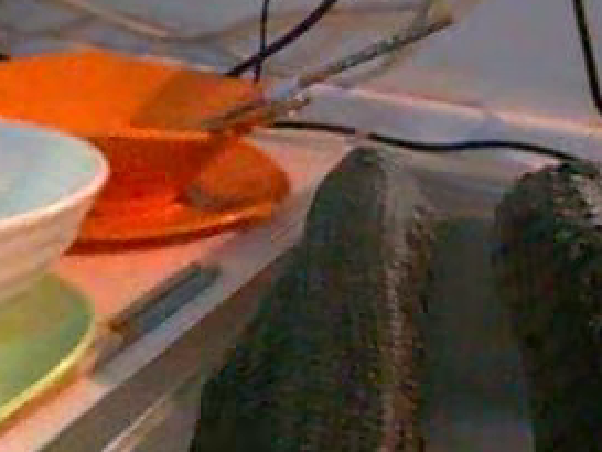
### Estimate the distance from the camera to the point at (362, 336). Use cm.
6.9 centimeters

### Taking depth into account, what's the distance between the point at (23, 128) and the point at (58, 340)? Use cm.
10.0 centimeters

### Estimate the distance from the camera to the point at (413, 98). Use cm.
67.4 centimeters

### Looking at this photo, is the point at (58, 340) or the point at (146, 261) farther from where the picture was taken?
The point at (146, 261)

### Check whether the distance from the camera to the point at (14, 237) is below 20 centimeters. Reply YES or NO.
NO

### For this image, determine the depth of the point at (23, 128). Use cm.
39.3 centimeters

### Need depth of the point at (415, 95) from the camera. Use cm.
67.4 centimeters

### Distance, the point at (14, 237) to the point at (415, 95)? Use cm.
43.3 centimeters

